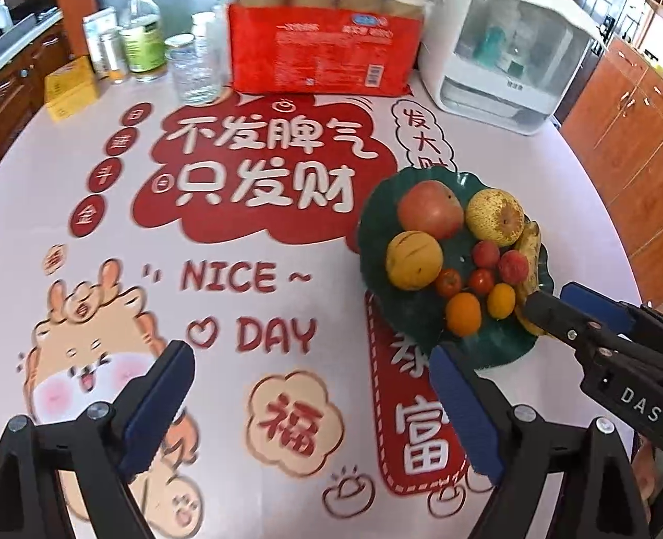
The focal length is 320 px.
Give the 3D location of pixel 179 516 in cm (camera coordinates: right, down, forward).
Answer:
(-12.0, 20.7, 18.4)

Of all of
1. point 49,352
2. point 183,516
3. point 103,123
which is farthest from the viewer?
point 103,123

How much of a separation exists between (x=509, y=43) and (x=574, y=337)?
0.464m

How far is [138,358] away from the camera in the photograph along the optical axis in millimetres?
241

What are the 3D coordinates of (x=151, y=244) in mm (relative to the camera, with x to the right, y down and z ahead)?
(-185, -25, 294)

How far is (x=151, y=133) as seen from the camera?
37.0cm

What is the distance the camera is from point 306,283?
299mm

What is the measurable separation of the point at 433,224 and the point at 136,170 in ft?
1.158

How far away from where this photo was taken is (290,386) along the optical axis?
0.254 metres

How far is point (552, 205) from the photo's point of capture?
1.360ft

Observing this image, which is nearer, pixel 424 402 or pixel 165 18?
pixel 424 402

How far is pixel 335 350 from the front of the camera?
0.274 m

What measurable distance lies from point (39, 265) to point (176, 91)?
1.059 ft

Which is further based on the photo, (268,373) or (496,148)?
(496,148)

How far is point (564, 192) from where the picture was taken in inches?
17.24

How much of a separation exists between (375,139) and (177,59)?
366mm

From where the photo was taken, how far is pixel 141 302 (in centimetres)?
26.5

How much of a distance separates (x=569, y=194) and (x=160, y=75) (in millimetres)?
759

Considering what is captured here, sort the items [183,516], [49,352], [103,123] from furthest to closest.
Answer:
[103,123]
[49,352]
[183,516]

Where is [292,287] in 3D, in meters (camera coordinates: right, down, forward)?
(-0.036, 0.017, 0.295)

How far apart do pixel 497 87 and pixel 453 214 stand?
0.954ft

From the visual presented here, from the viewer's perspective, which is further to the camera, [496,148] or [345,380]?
[496,148]

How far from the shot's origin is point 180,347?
10.3 centimetres
